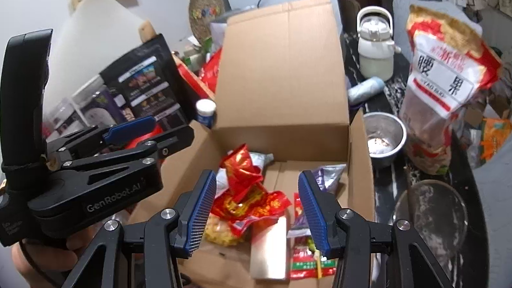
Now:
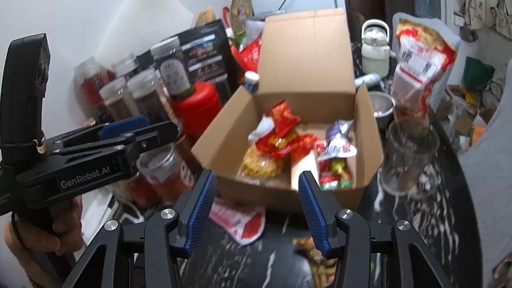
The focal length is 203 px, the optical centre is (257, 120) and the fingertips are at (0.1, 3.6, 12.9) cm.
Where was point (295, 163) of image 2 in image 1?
[258, 237]
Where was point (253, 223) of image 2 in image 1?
out of view
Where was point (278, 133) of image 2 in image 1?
[234, 195]
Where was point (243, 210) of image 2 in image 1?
[199, 284]
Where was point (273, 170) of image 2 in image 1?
[233, 240]
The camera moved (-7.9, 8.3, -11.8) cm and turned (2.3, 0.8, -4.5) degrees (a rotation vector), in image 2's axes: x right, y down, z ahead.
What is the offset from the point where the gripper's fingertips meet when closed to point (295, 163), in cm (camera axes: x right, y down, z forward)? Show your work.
In image 1: (258, 237)
Lens distortion: too large to triangulate
Estimated depth: about 33.7 cm
Right of the camera: about 6.6 cm
Down from the camera: about 7.3 cm
From the fingertips = (right, down, depth) - fingertips = (6.6, 7.3, 33.7) - (0.1, 3.6, 12.9) = (6.5, 3.7, 20.8) cm
Is that point where the fingertips would close? no
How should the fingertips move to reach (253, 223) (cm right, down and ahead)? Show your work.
In image 1: out of view, so can't triangulate
Estimated depth: about 29.1 cm
Right of the camera: about -0.5 cm
Down from the camera: about 16.4 cm
From the fingertips = (right, down, depth) - fingertips = (-0.5, 16.4, 29.1) - (0.1, 3.6, 12.9) = (-0.6, 12.8, 16.2) cm
Is that point where the fingertips would close? no
